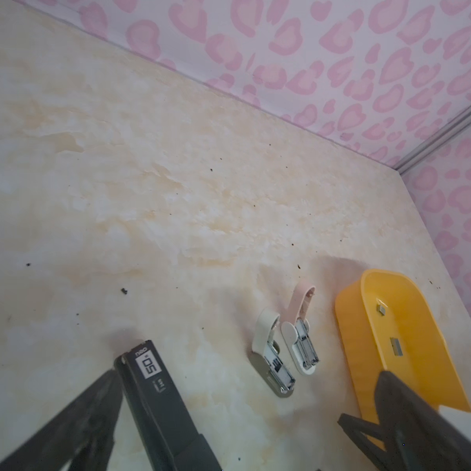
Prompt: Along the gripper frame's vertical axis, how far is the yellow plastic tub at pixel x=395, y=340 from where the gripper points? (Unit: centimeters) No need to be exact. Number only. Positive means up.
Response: -26

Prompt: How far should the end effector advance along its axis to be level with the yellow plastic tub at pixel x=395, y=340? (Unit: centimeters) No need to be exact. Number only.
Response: 26

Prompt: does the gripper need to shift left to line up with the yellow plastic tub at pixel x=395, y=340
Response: No

